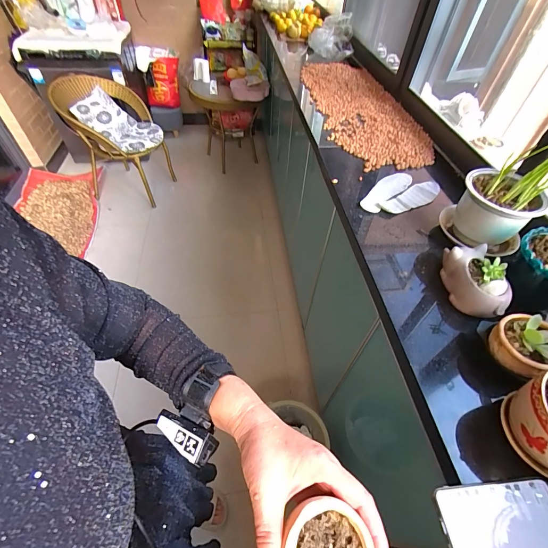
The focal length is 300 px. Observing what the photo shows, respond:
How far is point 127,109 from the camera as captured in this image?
1779 millimetres

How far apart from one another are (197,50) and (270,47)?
58.5cm

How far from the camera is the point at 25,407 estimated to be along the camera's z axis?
6.83 inches

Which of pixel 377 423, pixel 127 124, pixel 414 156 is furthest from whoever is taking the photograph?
pixel 127 124

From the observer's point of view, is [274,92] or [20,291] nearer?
[20,291]

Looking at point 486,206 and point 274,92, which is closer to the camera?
point 486,206

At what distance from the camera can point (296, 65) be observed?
2.12 meters

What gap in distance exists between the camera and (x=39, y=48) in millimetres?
1635

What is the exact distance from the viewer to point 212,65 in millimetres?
2185

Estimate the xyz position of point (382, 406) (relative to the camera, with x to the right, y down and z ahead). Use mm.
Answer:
(401, 490, 1110)

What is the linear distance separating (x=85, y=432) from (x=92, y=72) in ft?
7.00

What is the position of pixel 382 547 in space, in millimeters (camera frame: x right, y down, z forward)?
(80, 201, 221)

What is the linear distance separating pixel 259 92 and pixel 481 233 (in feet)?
5.42

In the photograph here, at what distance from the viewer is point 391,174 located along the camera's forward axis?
2.808 ft

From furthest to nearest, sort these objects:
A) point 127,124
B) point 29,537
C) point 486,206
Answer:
point 127,124
point 486,206
point 29,537

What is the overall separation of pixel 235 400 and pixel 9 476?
0.18 metres

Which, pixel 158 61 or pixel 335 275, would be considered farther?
pixel 158 61

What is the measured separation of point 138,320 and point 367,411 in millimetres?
1041

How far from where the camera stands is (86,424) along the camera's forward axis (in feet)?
0.68

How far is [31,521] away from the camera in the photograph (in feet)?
0.53

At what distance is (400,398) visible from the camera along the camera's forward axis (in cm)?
108.0

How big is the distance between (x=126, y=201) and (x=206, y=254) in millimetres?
636

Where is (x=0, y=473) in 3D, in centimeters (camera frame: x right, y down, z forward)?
(-14.2, 10.4, 15.6)
